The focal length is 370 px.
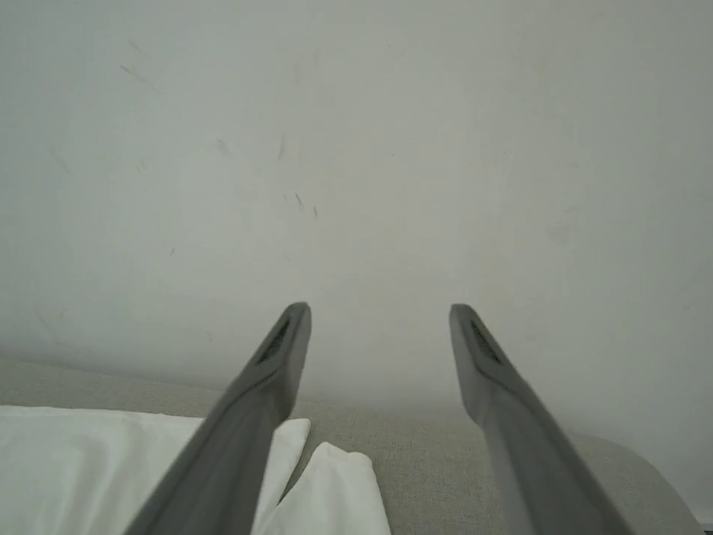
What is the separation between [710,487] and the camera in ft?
1.751

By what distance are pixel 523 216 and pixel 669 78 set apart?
171 millimetres

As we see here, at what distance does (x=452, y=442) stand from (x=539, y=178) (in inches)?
11.38

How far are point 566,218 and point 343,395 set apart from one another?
0.375 meters

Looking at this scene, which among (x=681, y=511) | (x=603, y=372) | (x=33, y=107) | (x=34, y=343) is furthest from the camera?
(x=34, y=343)

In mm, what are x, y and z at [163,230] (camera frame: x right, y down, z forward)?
(-228, -44, 447)

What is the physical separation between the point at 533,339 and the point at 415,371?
0.159 metres

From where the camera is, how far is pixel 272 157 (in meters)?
0.385

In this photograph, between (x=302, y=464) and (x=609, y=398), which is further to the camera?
(x=609, y=398)

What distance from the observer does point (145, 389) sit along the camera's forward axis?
434 millimetres

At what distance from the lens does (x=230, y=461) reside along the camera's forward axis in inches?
2.61

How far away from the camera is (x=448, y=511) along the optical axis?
31.1 centimetres

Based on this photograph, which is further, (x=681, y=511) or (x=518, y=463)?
(x=681, y=511)

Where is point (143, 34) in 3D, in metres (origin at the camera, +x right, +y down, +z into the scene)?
(-0.200, -0.219, 0.347)

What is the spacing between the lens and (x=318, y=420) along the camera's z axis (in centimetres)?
40.1

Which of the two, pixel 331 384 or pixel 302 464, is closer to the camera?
pixel 302 464

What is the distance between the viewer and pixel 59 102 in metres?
0.389

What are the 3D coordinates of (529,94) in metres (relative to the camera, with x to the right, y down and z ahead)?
(0.157, -0.158, 0.321)

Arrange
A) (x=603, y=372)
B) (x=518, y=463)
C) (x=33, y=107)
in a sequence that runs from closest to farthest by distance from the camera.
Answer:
(x=518, y=463) < (x=33, y=107) < (x=603, y=372)

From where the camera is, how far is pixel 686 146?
318mm

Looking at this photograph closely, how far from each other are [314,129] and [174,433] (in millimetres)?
327

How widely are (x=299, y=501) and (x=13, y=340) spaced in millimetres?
565

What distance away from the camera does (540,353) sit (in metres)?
0.456
